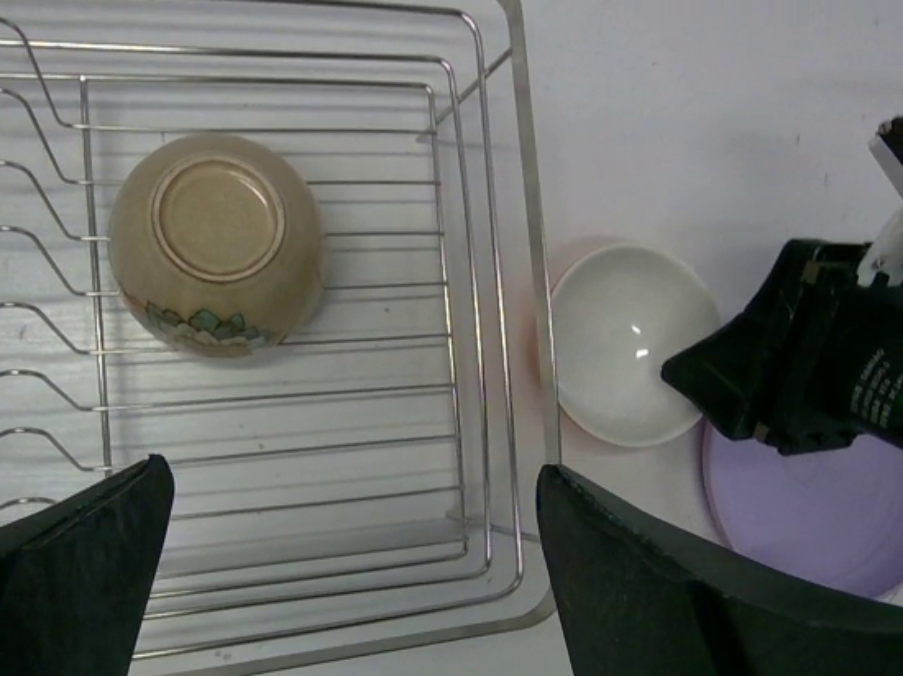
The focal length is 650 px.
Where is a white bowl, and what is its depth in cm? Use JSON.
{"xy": [629, 307], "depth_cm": 42.3}
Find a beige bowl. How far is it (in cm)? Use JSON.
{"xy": [212, 220], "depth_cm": 28.6}
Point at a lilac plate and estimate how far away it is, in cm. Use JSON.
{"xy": [818, 517], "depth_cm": 45.1}
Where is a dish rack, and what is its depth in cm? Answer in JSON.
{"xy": [352, 520], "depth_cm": 38.7}
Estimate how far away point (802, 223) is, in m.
0.458
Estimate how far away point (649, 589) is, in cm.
8.9
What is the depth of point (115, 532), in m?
0.119
